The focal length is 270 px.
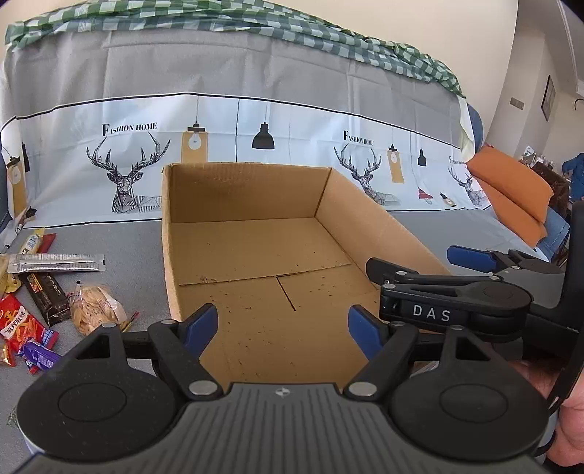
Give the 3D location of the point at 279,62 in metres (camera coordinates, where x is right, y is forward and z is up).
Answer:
(-0.013, 0.558, 0.444)

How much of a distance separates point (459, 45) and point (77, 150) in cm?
161.2

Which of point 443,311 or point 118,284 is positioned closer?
point 443,311

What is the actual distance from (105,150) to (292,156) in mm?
440

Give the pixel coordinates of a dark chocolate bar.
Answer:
[45,293]

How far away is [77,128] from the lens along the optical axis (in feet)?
1.328

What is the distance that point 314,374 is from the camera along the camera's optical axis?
0.859 ft

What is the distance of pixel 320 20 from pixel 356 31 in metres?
0.143

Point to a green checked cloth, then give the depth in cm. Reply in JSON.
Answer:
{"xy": [255, 22], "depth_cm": 47.5}

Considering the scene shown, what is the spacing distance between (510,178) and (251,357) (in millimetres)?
1359

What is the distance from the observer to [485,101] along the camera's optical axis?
3.924ft

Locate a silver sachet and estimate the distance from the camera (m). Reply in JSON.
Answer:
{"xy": [56, 263], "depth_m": 0.284}

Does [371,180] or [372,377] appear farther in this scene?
[371,180]

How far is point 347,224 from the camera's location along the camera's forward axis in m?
0.432

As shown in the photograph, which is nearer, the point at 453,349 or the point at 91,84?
the point at 453,349

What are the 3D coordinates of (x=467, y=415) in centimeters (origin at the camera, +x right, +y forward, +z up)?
(4.0, 4.1, -3.8)

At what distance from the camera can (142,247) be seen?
1.259 ft

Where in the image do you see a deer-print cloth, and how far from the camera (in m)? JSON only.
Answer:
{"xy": [127, 171], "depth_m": 0.483}

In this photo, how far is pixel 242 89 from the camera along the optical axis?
54.8cm

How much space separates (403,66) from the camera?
0.716 m

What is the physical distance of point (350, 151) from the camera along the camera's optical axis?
0.721 metres
